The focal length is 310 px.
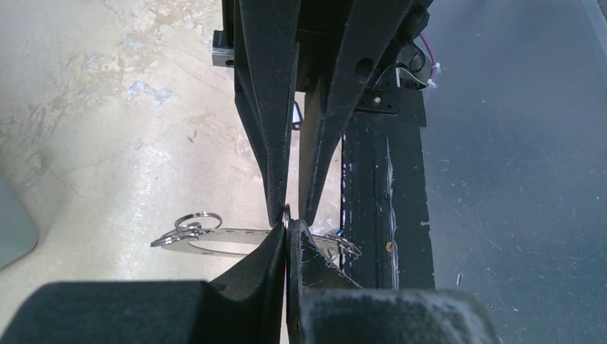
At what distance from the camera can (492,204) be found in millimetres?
411

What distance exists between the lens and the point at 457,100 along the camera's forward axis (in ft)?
1.559

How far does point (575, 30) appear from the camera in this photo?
595mm

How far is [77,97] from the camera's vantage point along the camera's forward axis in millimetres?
388

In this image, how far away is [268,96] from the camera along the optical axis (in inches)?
4.63

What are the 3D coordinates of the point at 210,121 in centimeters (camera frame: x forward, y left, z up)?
(40.4, 12.8, 7.0)

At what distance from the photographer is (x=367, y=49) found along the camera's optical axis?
0.113 m

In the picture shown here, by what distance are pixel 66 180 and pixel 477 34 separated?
0.664 meters

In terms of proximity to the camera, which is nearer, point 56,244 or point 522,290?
point 56,244

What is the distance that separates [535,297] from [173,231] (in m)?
0.434

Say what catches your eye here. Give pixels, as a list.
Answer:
- thin white oval keyring (236, 233)

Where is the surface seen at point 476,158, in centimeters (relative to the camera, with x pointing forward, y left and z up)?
(43.7, -24.1, 2.3)

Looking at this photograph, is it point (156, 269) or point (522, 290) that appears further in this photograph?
point (522, 290)

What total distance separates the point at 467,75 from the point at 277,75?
1.607 feet

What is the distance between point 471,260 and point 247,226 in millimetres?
276

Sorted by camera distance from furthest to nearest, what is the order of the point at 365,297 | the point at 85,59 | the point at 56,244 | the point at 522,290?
the point at 85,59 > the point at 522,290 > the point at 56,244 > the point at 365,297

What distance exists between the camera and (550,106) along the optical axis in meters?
0.501

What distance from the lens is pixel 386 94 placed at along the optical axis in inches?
17.93
